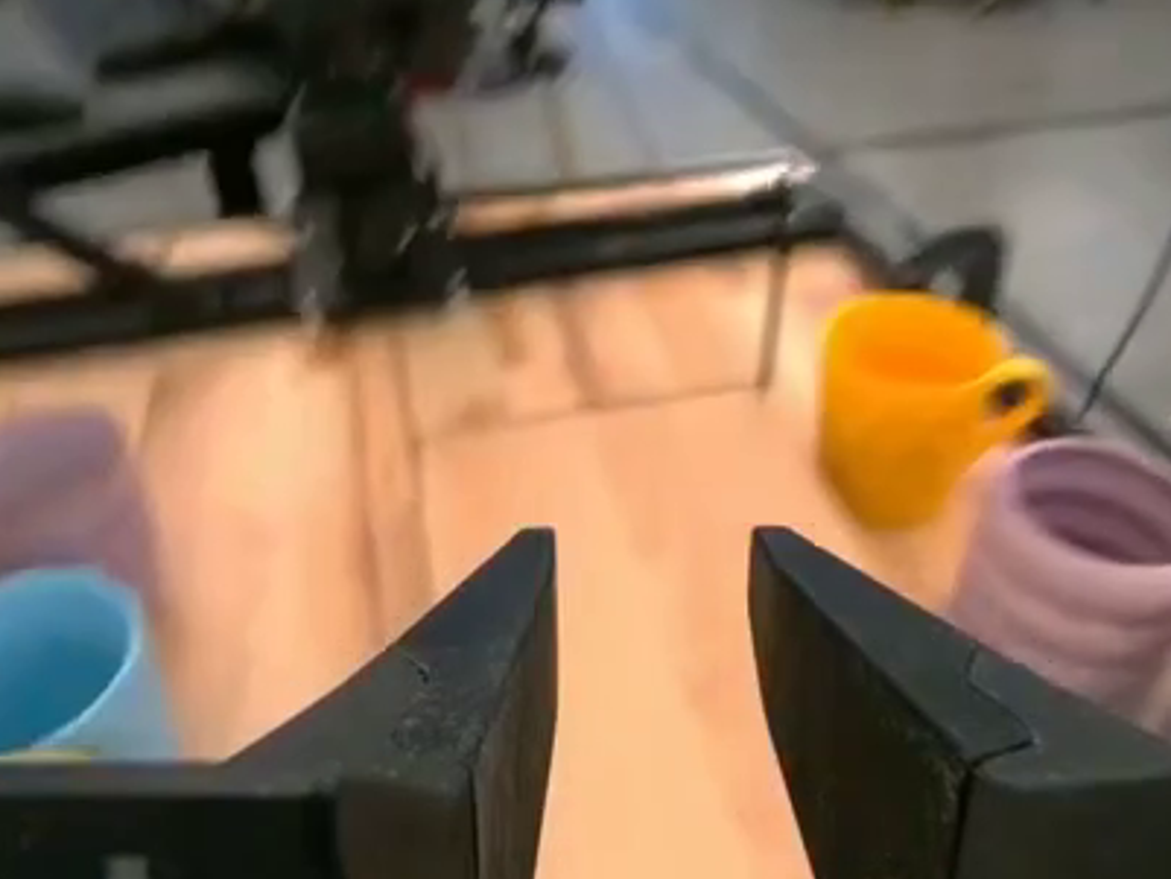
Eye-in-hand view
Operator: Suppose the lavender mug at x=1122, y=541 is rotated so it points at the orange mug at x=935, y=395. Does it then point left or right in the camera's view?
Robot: Left.
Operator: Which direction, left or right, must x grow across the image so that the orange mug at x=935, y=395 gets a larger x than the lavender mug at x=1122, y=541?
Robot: Left.
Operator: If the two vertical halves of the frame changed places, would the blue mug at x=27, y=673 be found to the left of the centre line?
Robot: No.
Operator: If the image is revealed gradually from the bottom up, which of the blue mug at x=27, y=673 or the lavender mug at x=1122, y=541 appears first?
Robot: The blue mug.
